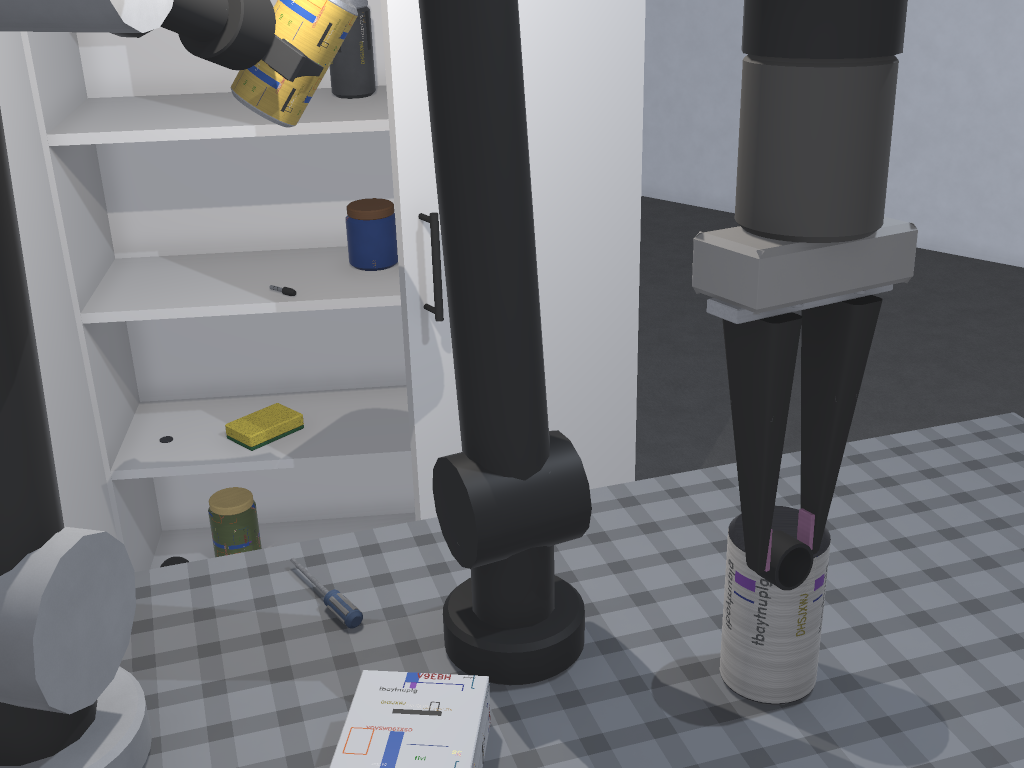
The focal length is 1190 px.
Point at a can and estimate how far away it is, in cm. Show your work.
Location: (771, 622)
Edge pixels: (723, 606), (822, 616)
Size in pixels = sqrt((822 - 723)**2 + (616 - 606)**2) = 100 px
Actual size ~ 6.5 cm
Distance from the camera = focal length * actual size / size in pixels = 1190 * 6.5 / 100 = 77.3 cm
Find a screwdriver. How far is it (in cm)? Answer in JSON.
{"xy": [335, 601], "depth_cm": 90.2}
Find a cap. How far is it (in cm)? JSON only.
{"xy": [788, 561], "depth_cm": 54.4}
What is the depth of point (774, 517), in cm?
79.3
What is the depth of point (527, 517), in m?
0.786
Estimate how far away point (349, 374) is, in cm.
207.2
